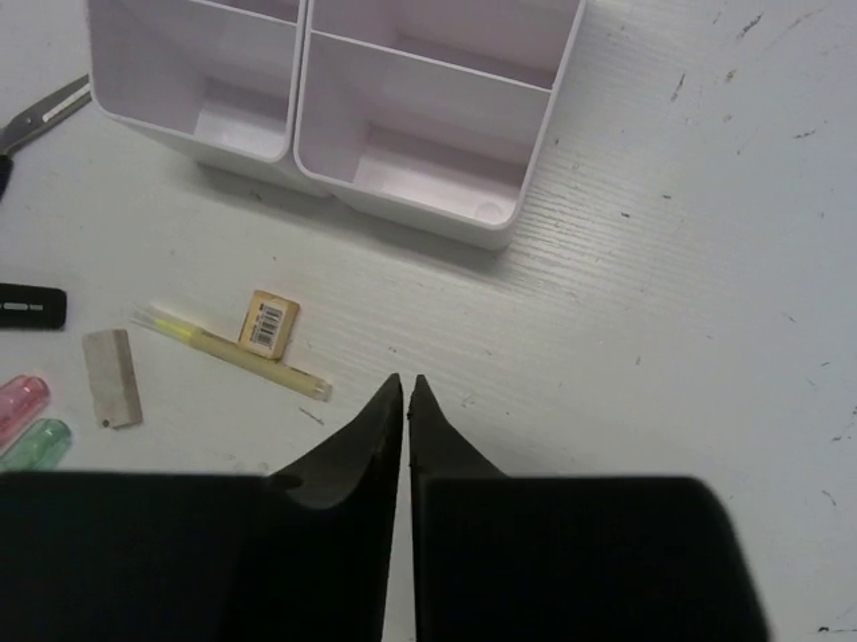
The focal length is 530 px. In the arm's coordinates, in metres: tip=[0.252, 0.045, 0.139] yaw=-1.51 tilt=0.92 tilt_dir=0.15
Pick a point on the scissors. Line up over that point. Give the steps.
Scissors: at (51, 110)
Going straight down, the gripper lands at: (447, 367)
Error right in the picture ≈ -0.233 m
Error up in the picture ≈ 0.148 m
Picture right, in the arm's axes = (cos(yaw), sin(yaw)) = (cos(-1.51), sin(-1.51)) = (0.061, -0.998)
Picture up, in the arm's axes = (-sin(yaw), cos(yaw)) = (0.998, 0.061)
Move = error right × picture right + error up × picture up = -0.233 × (0.061, -0.998) + 0.148 × (0.998, 0.061) = (0.133, 0.242) m
New position = tip + move = (0.252, 0.045) + (0.133, 0.242) = (0.385, 0.287) m
Distance to move = √(0.133² + 0.242²) = 0.276 m
Lined up before the move (within 0.02 m)? 0.276 ≥ 0.02, so no
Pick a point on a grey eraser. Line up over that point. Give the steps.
Grey eraser: at (111, 377)
Going straight down, the gripper lands at: (447, 367)
Error right in the picture ≈ -0.187 m
Error up in the picture ≈ -0.008 m
Picture right, in the arm's axes = (cos(yaw), sin(yaw)) = (cos(-1.51), sin(-1.51)) = (0.061, -0.998)
Picture up, in the arm's axes = (-sin(yaw), cos(yaw)) = (0.998, 0.061)
Move = error right × picture right + error up × picture up = -0.187 × (0.061, -0.998) + (-0.008) × (0.998, 0.061) = (-0.019, 0.186) m
New position = tip + move = (0.252, 0.045) + (-0.019, 0.186) = (0.233, 0.231) m
Distance to move = √((-0.019)² + 0.186²) = 0.187 m
Lined up before the move (within 0.02 m)? 0.187 ≥ 0.02, so no
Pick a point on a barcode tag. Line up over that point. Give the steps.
Barcode tag: at (269, 317)
Going straight down, the gripper lands at: (447, 367)
Error right in the picture ≈ -0.093 m
Error up in the picture ≈ 0.026 m
Picture right, in the arm's axes = (cos(yaw), sin(yaw)) = (cos(-1.51), sin(-1.51)) = (0.061, -0.998)
Picture up, in the arm's axes = (-sin(yaw), cos(yaw)) = (0.998, 0.061)
Move = error right × picture right + error up × picture up = -0.093 × (0.061, -0.998) + 0.026 × (0.998, 0.061) = (0.020, 0.094) m
New position = tip + move = (0.252, 0.045) + (0.020, 0.094) = (0.272, 0.139) m
Distance to move = √(0.020² + 0.094²) = 0.096 m
Lined up before the move (within 0.02 m)? 0.096 ≥ 0.02, so no
